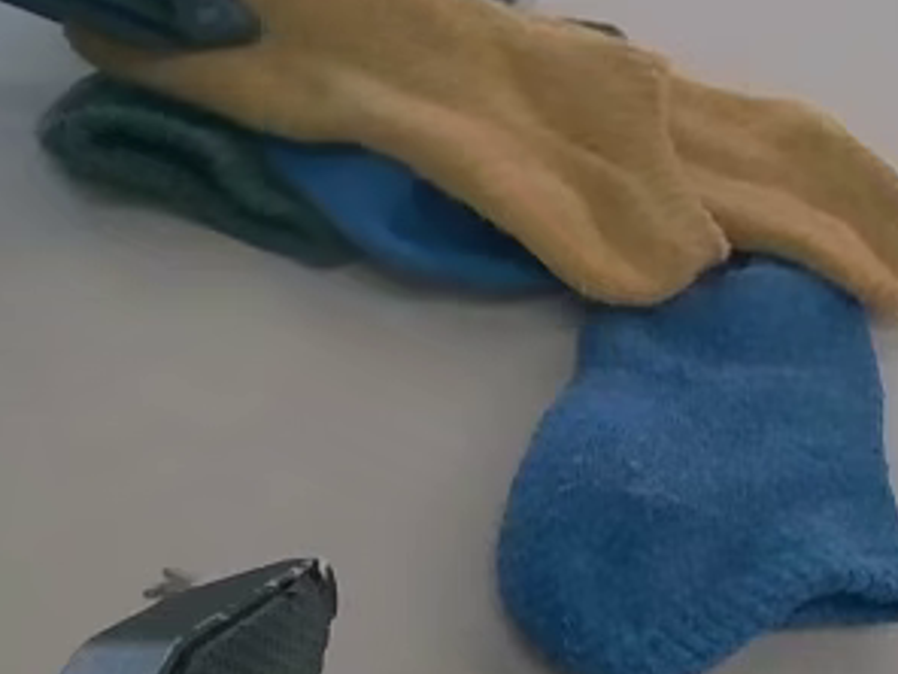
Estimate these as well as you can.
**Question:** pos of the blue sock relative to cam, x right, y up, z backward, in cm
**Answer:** (-5.8, 6.1, -28.3)

